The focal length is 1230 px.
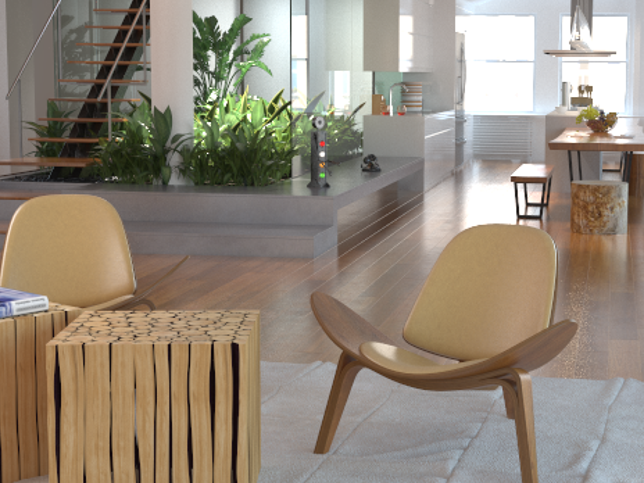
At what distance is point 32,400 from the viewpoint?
3954 millimetres

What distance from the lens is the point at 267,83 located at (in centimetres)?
1420

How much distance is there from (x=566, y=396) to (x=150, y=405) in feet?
6.40

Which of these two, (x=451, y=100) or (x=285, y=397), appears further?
(x=451, y=100)

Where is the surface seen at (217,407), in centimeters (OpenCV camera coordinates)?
(-29, 47, 353)

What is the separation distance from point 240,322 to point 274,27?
10645 mm

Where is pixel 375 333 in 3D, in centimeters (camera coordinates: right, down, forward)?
(19, 32, 427)

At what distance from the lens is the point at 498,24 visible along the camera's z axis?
17967 millimetres

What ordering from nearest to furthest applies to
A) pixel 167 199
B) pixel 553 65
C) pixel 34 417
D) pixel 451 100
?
1. pixel 34 417
2. pixel 167 199
3. pixel 451 100
4. pixel 553 65

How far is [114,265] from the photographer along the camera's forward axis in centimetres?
535

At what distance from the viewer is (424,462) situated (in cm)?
397

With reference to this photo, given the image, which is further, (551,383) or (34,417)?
(551,383)

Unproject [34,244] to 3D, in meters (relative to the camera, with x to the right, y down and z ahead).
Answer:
(-1.20, 0.01, 5.35)

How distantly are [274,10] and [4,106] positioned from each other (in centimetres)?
311

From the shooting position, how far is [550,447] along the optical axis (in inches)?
165

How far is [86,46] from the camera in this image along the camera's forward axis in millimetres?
12347

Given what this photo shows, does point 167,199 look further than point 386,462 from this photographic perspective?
Yes

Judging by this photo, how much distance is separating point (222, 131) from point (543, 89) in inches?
344

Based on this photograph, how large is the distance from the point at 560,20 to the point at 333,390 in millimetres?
14484

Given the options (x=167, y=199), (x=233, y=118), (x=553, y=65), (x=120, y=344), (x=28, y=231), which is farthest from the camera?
(x=553, y=65)

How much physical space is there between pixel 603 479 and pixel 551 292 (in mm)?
673

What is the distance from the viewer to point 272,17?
1408cm

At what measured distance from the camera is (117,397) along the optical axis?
3.54 metres
